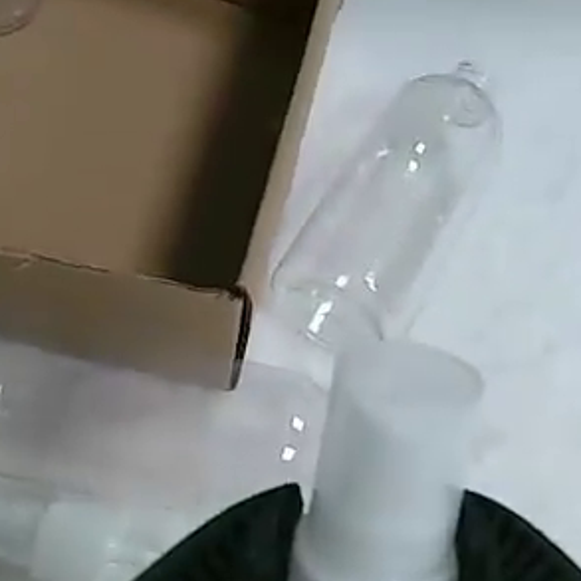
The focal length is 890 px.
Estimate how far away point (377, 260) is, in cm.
28.2
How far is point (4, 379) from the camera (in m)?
0.242
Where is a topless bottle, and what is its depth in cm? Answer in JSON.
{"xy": [391, 213], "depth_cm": 29.2}
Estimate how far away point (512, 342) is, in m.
0.285
